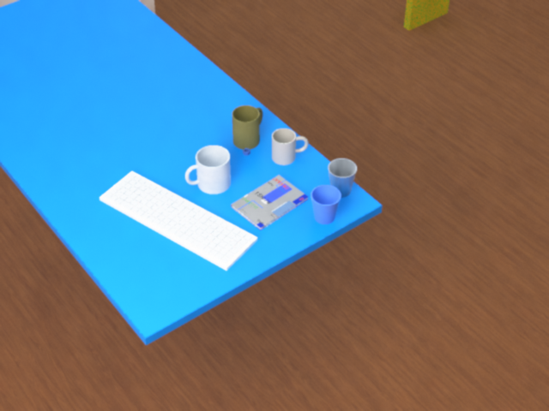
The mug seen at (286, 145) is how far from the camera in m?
2.61
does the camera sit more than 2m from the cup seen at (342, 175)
Yes.
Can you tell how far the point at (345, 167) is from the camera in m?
2.57
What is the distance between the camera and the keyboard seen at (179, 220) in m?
2.48
